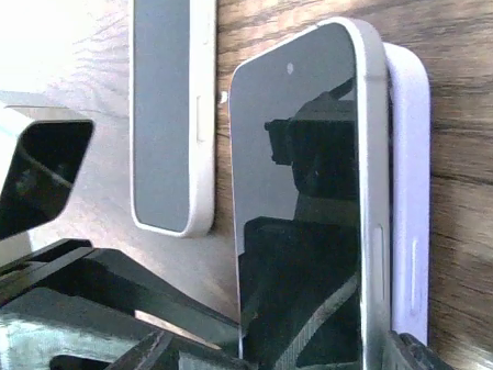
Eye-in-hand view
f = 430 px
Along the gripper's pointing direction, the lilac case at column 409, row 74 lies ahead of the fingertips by 2.7 cm.
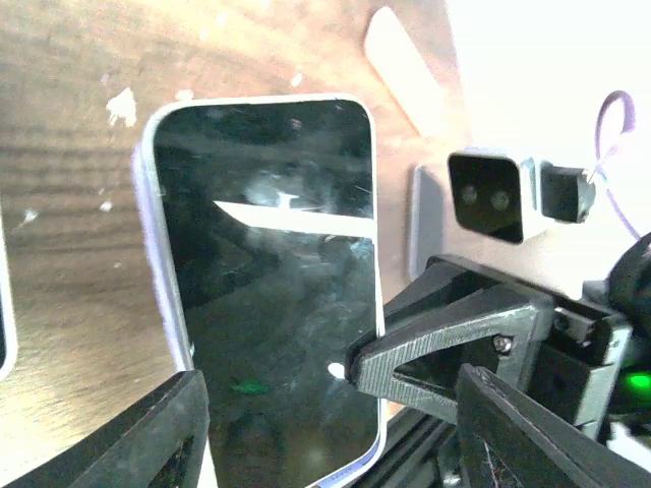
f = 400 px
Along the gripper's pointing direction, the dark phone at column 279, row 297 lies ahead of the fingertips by 4.1 cm.
